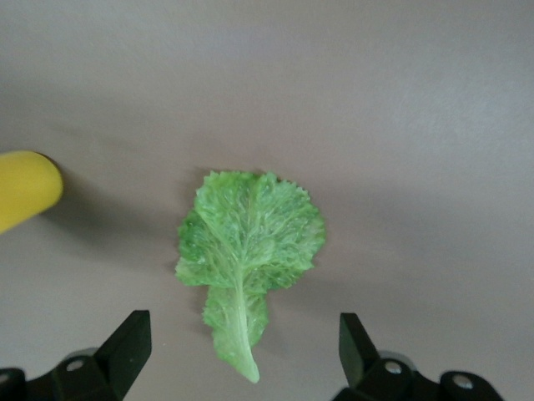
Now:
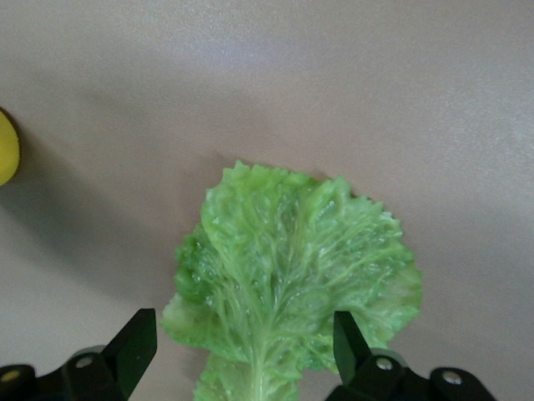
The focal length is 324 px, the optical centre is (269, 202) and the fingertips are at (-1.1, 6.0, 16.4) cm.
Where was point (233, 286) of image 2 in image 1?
[217, 245]
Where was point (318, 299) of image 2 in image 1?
[268, 242]
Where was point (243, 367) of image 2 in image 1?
[231, 290]
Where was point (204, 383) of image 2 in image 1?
[208, 306]
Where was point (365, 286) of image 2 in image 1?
[294, 231]
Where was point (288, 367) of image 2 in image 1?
[257, 287]
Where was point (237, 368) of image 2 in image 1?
[228, 291]
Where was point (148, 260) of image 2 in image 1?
[159, 239]
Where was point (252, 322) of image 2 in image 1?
[232, 263]
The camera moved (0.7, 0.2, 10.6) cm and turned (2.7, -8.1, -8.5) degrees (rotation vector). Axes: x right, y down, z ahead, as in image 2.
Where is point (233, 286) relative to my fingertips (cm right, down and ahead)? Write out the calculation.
Match in image 1: (217, 245)
Lens distortion: small
With the camera's turn undone = (217, 245) rotated by (-2.7, 8.1, 8.5) degrees = (256, 255)
Shift in y = 255 - 286 = -31 px
Pixels from centre = 255 - 202 = 53 px
Depth = (focal length · move down - pixels from centre · move ahead) / shift = (324 · 0.2 - 53 · 10.6) / (-31) = (64.8 - 561.8) / (-31) = -497 / (-31) = 16.0 cm
Right of the camera = (x - centre x) · depth / focal length = (233 - 269) · 16.0 / 324 = -1.8 cm
Down from the camera = (y - centre y) · depth / focal length = (286 - 202) · 16.0 / 324 = 4.1 cm
From the fingertips = (right, down, depth) - fingertips = (-1.8, 4.1, 16.0) - (-1.1, 6.0, 16.4) = (-0.7, -1.9, -0.4) cm
Would the fingertips close on that exact spot? no
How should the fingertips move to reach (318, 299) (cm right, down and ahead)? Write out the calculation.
Match in image 1: (268, 242)
Lens distortion: small
With the camera's turn undone = (268, 242) rotated by (-2.7, 8.1, 8.5) degrees = (307, 261)
Shift in y = 261 - 299 = -38 px
Pixels from centre = 261 - 202 = 59 px
Depth = (focal length · move down - pixels from centre · move ahead) / shift = (324 · 0.2 - 59 · 10.6) / (-38) = (64.8 - 625.4) / (-38) = -560.6 / (-38) = 14.8 cm
Right of the camera = (x - centre x) · depth / focal length = (318 - 269) · 14.8 / 324 = 2.2 cm
Down from the camera = (y - centre y) · depth / focal length = (299 - 202) · 14.8 / 324 = 4.4 cm
From the fingertips = (right, down, depth) - fingertips = (2.2, 4.4, 14.8) - (-1.1, 6.0, 16.4) = (3.3, -1.6, -1.6) cm
Would the fingertips close on that exact spot? maybe
